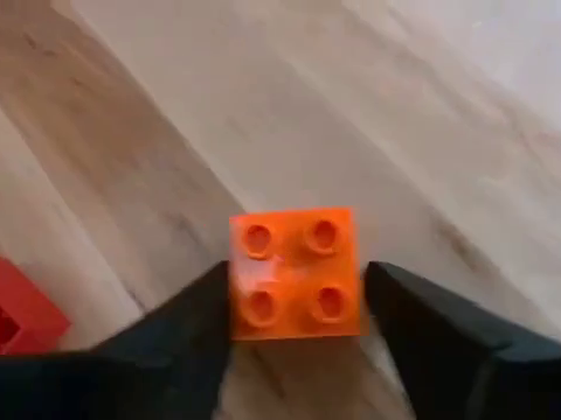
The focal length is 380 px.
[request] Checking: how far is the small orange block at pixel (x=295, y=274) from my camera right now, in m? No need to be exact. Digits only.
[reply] 0.09
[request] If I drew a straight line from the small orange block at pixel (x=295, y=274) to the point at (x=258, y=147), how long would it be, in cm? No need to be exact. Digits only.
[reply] 5
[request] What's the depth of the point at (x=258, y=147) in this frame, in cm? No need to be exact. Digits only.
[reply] 12
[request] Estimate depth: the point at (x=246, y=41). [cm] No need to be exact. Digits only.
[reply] 13
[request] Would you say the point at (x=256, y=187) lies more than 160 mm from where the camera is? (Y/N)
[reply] N.
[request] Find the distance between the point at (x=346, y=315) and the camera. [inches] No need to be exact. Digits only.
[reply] 3
